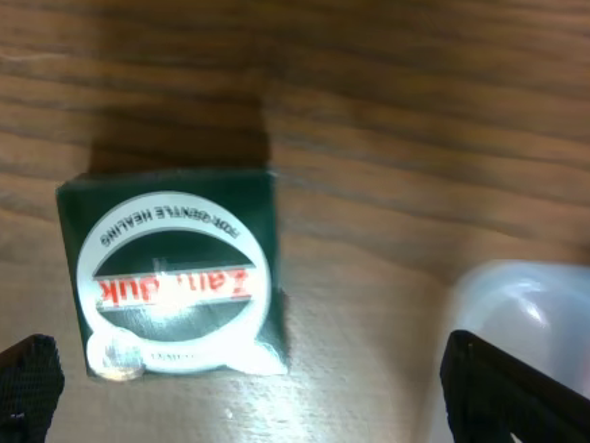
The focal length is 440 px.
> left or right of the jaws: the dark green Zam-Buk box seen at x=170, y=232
Left.
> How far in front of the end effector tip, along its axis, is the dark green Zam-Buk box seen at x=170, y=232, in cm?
3.7cm.
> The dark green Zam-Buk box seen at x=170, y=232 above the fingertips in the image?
Yes.
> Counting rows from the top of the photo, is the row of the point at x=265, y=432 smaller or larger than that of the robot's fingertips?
Larger.
